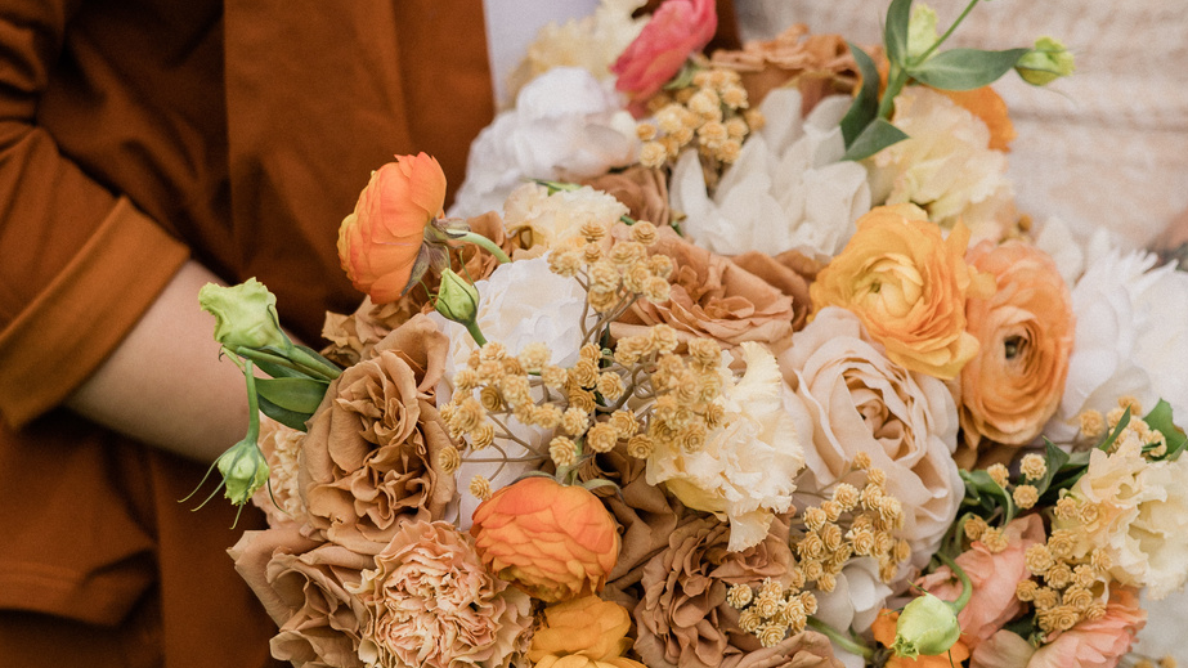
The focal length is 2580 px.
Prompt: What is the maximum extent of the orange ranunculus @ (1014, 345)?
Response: About 0.079 m

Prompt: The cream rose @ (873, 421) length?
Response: About 0.092 m

